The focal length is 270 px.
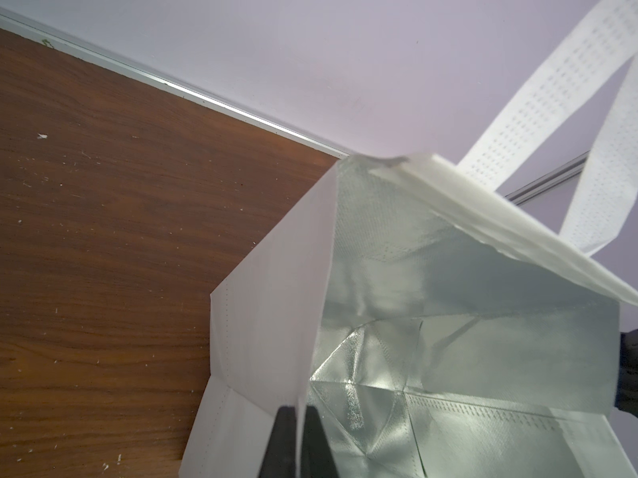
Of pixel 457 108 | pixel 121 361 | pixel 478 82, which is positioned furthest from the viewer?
pixel 457 108

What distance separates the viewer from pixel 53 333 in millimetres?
228

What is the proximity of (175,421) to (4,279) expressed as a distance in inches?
8.08

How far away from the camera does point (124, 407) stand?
9.23 inches

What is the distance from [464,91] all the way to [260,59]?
0.346m

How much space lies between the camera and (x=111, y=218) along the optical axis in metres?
0.293

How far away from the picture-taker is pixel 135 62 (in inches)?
15.47

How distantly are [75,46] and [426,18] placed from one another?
484mm

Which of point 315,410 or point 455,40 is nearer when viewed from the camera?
point 315,410

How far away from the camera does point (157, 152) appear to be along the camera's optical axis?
356mm

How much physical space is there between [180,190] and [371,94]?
354 millimetres

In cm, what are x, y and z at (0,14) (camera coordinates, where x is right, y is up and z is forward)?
(-40.1, 26.5, 31.8)

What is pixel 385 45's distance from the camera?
1.391 ft

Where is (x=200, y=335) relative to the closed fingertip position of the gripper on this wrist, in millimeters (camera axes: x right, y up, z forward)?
(-130, -50, 202)

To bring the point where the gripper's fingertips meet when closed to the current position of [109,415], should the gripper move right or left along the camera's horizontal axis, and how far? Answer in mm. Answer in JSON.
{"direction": "left", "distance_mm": 189}

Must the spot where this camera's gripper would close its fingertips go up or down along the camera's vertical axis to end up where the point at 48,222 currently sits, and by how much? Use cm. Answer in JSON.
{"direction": "up", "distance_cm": 7.2}

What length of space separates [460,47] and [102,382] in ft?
1.992

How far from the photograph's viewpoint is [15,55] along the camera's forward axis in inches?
12.15

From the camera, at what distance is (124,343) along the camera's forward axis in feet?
0.832

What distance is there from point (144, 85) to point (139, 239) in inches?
9.28

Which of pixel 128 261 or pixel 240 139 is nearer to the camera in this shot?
pixel 128 261

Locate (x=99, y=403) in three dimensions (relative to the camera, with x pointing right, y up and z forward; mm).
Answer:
(-206, -144, 226)

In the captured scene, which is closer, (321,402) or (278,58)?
(321,402)

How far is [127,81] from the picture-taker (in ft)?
1.233

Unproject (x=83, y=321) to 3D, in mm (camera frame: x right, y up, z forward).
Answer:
(-235, -77, 243)

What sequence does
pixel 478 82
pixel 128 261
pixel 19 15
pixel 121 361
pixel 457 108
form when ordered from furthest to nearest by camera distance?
pixel 457 108 > pixel 478 82 > pixel 19 15 > pixel 128 261 > pixel 121 361

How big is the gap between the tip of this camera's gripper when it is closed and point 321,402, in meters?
0.245
